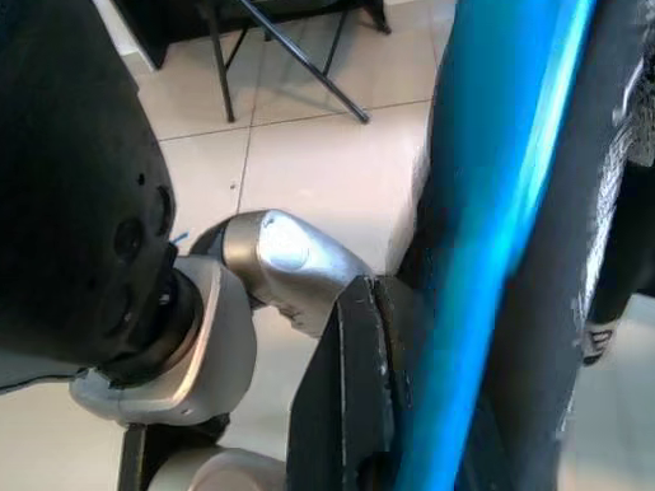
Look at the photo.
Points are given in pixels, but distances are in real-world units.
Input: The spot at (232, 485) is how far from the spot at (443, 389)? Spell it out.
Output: Thirty-three centimetres.
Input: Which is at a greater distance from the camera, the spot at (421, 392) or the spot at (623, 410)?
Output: The spot at (623, 410).
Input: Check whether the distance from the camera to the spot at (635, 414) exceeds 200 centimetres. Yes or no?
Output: No.
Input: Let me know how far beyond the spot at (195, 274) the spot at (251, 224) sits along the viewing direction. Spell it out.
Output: Eight centimetres.
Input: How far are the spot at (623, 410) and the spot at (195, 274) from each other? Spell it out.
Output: Eighty centimetres.
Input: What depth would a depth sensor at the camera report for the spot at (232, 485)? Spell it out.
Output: Thirty-five centimetres.
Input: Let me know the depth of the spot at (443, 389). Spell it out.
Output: Seven centimetres.
